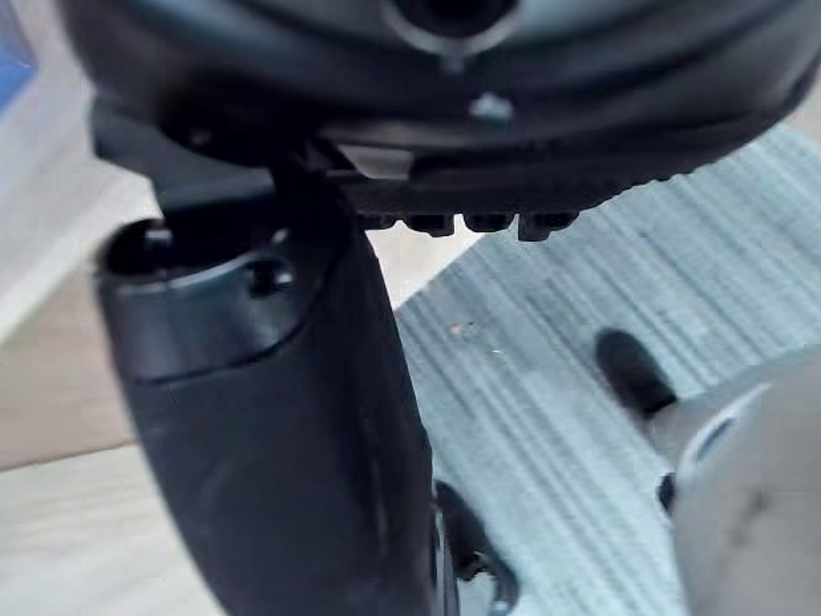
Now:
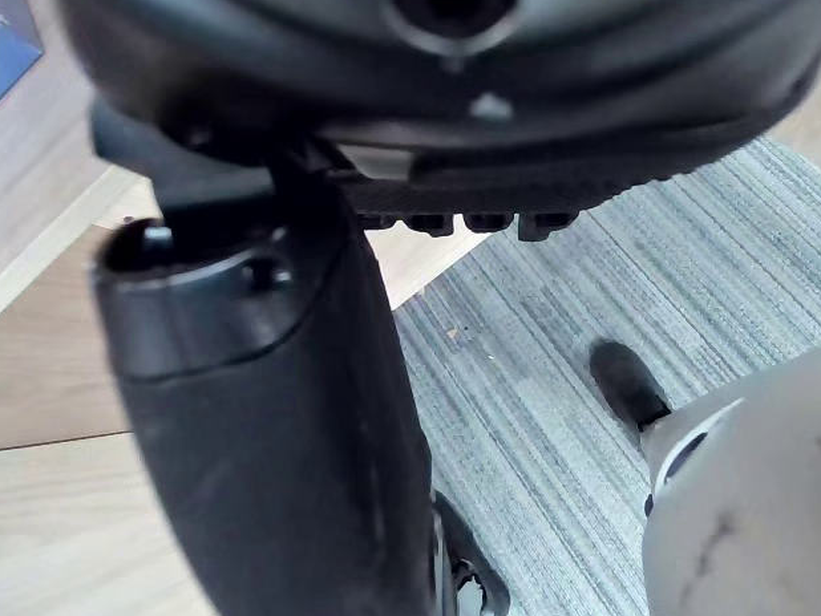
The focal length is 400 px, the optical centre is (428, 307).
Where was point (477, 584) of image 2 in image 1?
[490, 575]
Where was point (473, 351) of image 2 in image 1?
[479, 345]
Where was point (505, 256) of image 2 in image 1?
[508, 250]
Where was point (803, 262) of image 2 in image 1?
[805, 245]
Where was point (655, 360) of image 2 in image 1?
[660, 348]
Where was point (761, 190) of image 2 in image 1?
[763, 175]
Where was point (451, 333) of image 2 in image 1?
[455, 329]
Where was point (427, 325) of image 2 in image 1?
[431, 322]
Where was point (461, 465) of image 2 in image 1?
[470, 459]
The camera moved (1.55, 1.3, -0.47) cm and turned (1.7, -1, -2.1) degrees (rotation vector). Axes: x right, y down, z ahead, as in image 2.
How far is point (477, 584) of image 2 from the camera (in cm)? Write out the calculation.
Match in image 1: (490, 575)
Lens distortion: small
Corrected for the turn = (490, 575) rotated by (-1.7, 1, 2.1) degrees = (488, 596)
Shift in y = 596 - 584 = 12 px
Pixels from centre = 596 - 307 = 289 px
Depth = (focal length * move down - pixels from centre * move ahead) / shift = (400 * 1.3 - 289 * (-0.47)) / 12 = (520 - (-135.83)) / 12 = 655.83 / 12 = 54.7 cm
